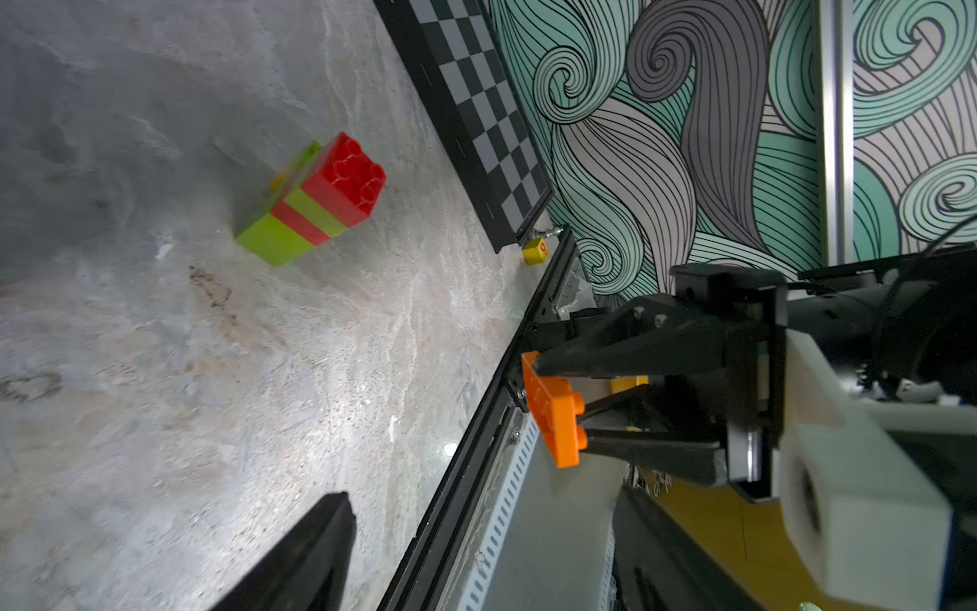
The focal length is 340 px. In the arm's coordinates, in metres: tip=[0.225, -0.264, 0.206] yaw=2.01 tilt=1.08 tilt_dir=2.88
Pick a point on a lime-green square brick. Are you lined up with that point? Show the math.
Lime-green square brick: at (266, 238)
Going straight down, the gripper lands at: (237, 454)
Error right in the picture ≈ -0.015 m (as if seen from straight overhead; perspective puts the point's pixel right of the landing spot)
Error up in the picture ≈ 0.125 m
Picture right, in the arm's axes = (cos(yaw), sin(yaw)) = (cos(2.01), sin(2.01)) = (-0.425, 0.905)
Picture up, in the arm's axes = (-sin(yaw), cos(yaw)) = (-0.905, -0.425)
Move = error right × picture right + error up × picture up = -0.015 × (-0.425, 0.905) + 0.125 × (-0.905, -0.425) = (-0.107, -0.067) m
Goal = tip + move = (0.225, -0.264) + (-0.107, -0.067) = (0.118, -0.331) m
Length of the move = √((-0.107)² + (-0.067)²) = 0.126 m
Lined up (within 0.02 m)? 0.126 ≥ 0.02, so no
